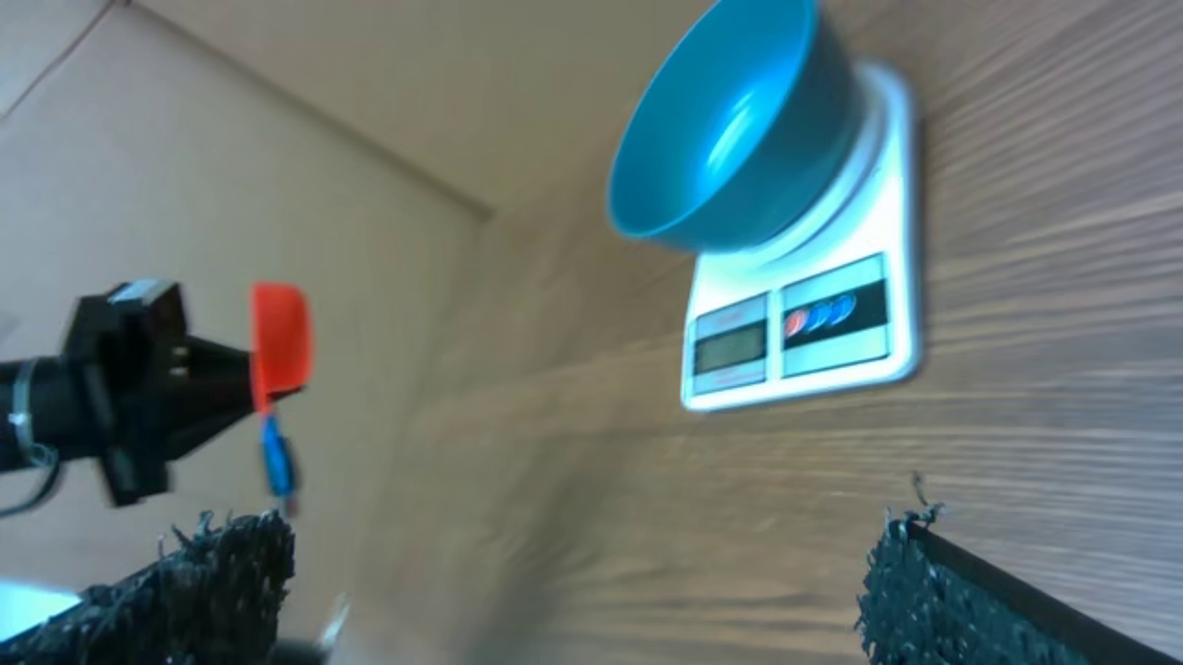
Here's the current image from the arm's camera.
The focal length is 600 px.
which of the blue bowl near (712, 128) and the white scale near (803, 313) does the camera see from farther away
Comparing how far the blue bowl near (712, 128) and the white scale near (803, 313) are from the camera, the farther is the blue bowl.
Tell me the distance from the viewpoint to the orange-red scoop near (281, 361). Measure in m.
The orange-red scoop near (281, 361) sits 0.332 m from the camera.
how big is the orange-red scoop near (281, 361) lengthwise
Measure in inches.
End to end, the orange-red scoop near (281, 361) spans about 2.4 in.
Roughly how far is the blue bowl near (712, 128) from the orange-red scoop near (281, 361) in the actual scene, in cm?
The orange-red scoop near (281, 361) lies at a distance from the blue bowl near (712, 128) of about 30.8 cm.
